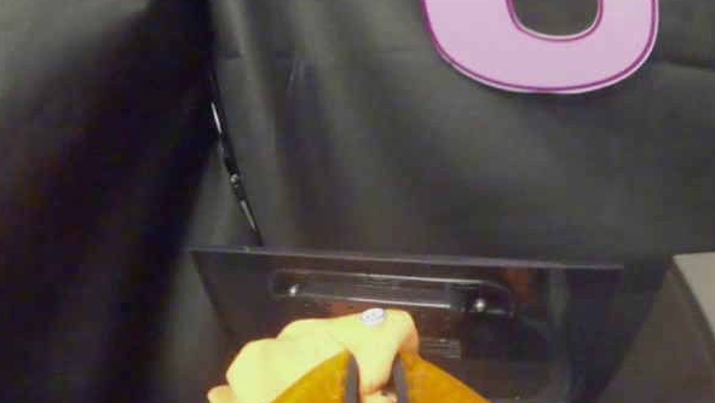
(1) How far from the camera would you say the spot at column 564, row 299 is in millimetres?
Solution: 261 mm
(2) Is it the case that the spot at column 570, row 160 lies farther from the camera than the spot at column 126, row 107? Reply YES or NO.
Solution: YES
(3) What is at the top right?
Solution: It is part of a flat, curved purple shape with a darker outline, possibly a letter or number.
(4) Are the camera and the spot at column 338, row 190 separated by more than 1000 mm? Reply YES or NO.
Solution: NO
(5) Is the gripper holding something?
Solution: Yes, a pale yellow-orange object.
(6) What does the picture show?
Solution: A gripper with orange fingers holds a pale yellow-orange object in front of a glossy dark panel, with black fabric and part of a purple cut-out shape behind.
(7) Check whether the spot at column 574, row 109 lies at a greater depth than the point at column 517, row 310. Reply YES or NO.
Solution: YES
